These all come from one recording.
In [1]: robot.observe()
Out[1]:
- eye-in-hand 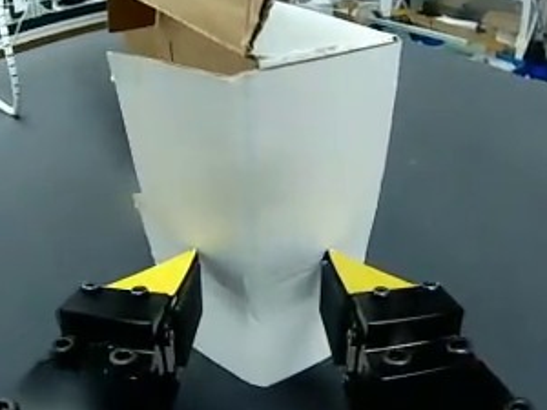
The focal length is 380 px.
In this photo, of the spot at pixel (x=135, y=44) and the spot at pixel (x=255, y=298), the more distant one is the spot at pixel (x=135, y=44).
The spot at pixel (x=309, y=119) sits 8.2cm from the camera.
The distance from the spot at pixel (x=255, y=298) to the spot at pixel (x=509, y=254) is 17.3cm.
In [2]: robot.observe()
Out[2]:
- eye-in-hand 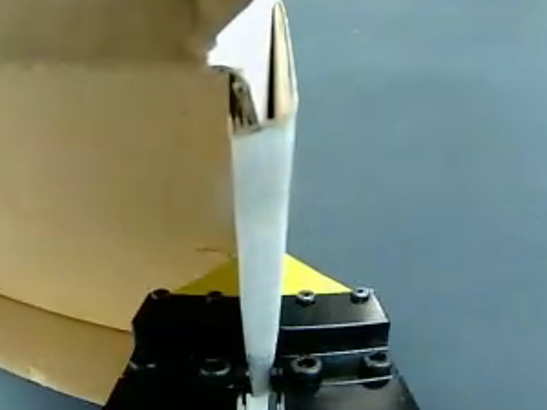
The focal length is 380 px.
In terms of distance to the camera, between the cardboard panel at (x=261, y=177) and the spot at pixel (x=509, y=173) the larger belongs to the spot at pixel (x=509, y=173).
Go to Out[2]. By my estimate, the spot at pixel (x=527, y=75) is 27.9cm from the camera.
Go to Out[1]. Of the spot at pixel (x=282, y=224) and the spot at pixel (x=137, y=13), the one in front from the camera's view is the spot at pixel (x=282, y=224).
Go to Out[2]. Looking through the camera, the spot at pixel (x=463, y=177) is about 22.3cm away.
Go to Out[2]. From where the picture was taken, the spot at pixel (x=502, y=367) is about 14.5cm away.
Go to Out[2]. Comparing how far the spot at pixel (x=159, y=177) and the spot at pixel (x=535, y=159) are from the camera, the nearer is the spot at pixel (x=159, y=177).
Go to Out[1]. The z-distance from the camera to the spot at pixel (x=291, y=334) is 12.5cm.
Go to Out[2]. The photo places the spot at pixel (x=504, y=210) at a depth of 20.0cm.
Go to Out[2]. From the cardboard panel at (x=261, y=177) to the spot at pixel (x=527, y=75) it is 33.8cm.
